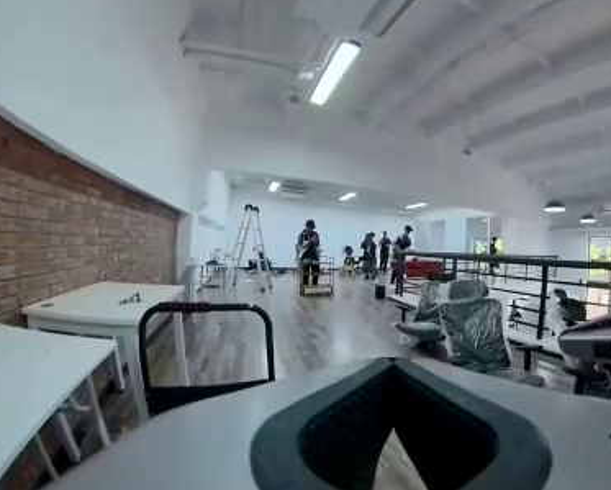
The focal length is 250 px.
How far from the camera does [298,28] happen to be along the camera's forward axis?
220.0cm

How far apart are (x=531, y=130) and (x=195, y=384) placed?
6.08 m

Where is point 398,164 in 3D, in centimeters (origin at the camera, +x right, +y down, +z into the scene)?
(167.3, -152.4, 425.0)

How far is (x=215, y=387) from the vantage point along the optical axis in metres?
0.91

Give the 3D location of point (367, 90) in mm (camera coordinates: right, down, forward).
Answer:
(830, -2392, 3382)

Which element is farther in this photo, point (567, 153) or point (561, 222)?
point (561, 222)

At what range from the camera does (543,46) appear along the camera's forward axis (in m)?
1.55

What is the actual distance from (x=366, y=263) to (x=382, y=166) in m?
2.07

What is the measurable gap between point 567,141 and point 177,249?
7182 millimetres

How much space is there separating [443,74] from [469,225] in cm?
323.8

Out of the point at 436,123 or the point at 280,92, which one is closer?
the point at 280,92

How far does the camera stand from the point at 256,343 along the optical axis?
2.66 meters

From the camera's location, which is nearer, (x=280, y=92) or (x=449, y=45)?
(x=449, y=45)

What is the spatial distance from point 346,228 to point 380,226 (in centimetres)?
80.7

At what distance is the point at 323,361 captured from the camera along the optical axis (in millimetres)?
2217

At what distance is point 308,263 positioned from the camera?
5212mm

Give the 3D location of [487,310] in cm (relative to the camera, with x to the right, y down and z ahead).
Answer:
(133.6, 52.1, 149.7)

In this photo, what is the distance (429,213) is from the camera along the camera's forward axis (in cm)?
499.0

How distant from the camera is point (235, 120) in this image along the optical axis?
148.33 inches

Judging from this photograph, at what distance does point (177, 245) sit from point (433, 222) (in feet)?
15.99

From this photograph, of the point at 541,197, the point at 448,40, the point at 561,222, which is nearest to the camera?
the point at 448,40

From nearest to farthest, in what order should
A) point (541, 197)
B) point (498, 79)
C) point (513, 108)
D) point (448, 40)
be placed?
point (448, 40), point (498, 79), point (513, 108), point (541, 197)

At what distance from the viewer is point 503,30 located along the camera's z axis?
150.4cm
